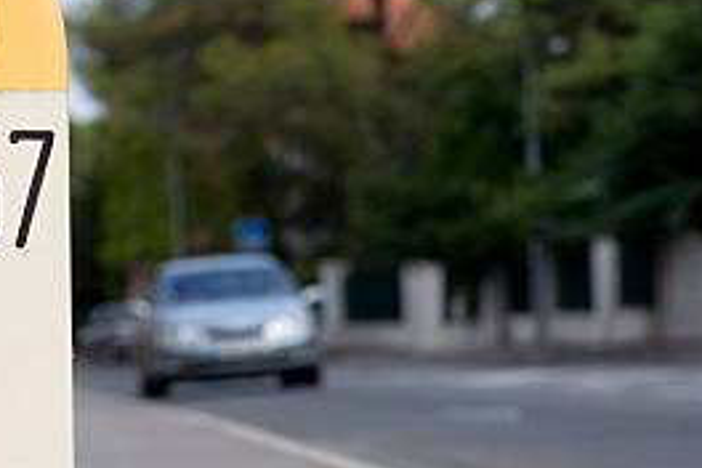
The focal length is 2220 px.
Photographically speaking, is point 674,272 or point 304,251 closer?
point 674,272

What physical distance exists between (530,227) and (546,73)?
116 inches

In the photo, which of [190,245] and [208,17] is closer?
[208,17]

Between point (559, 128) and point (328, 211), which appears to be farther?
point (328, 211)

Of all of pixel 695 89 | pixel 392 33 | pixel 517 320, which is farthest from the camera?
pixel 392 33

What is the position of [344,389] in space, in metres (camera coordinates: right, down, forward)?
(-0.07, 1.65, 23.51)

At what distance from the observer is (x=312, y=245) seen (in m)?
61.0

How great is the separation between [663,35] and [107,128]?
75.9 ft

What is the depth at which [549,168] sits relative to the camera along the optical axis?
148ft

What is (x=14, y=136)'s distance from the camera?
3.38 metres

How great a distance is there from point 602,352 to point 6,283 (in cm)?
3742

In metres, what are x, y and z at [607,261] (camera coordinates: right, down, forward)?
(5.21, 0.57, 45.21)

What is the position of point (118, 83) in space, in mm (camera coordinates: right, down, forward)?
(-5725, -3693, 54783)

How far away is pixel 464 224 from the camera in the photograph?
48.6 metres

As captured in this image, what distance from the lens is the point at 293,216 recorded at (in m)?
59.2

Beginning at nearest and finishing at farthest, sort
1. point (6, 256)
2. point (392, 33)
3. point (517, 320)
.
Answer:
point (6, 256) → point (517, 320) → point (392, 33)

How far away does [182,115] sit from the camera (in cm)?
5531

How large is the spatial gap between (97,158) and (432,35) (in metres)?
14.3

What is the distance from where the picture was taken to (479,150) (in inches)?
1902

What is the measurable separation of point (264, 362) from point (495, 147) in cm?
2510

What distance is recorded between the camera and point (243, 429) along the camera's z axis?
15280 mm

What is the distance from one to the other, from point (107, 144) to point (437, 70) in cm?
1508

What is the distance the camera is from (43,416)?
11.0ft
